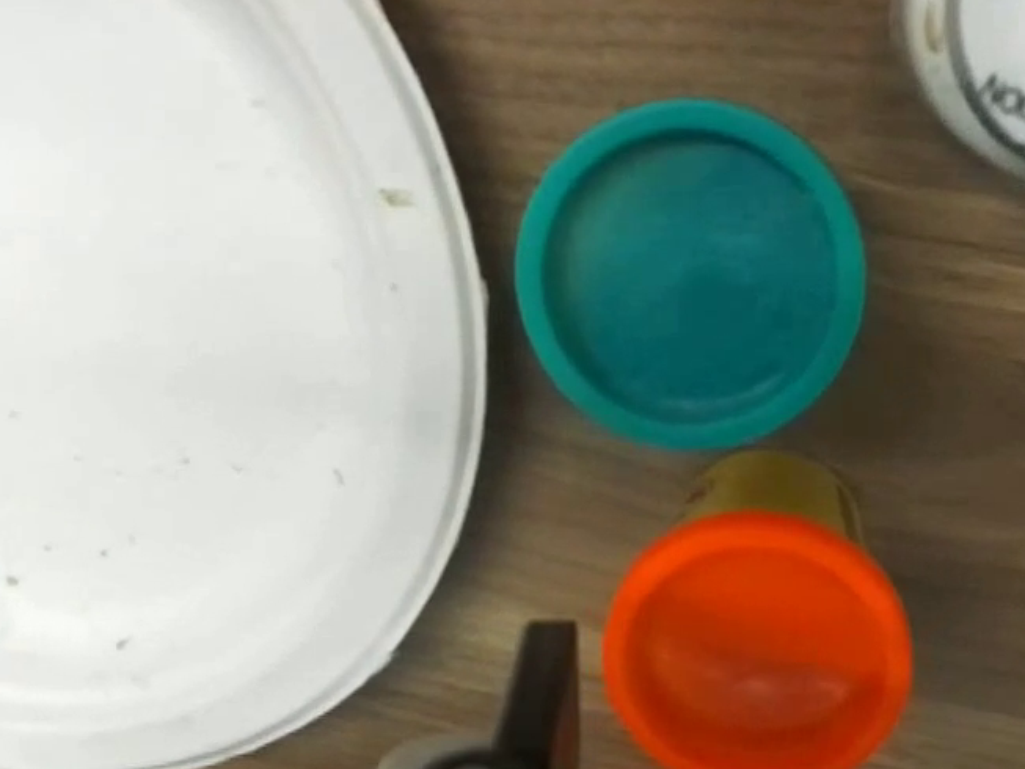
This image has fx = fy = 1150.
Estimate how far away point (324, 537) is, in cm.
24.5
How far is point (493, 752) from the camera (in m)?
0.119
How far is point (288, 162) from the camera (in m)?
0.218
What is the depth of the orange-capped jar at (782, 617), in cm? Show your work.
Real span ≈ 4.6 cm
Edges: (610, 704), (881, 568)
Span in the image = √((881 - 610)² + (704 - 568)²) = 303 px
Distance from the camera = focal length × real span / span in the image = 1150 × 4.6 / 303 = 17.5 cm
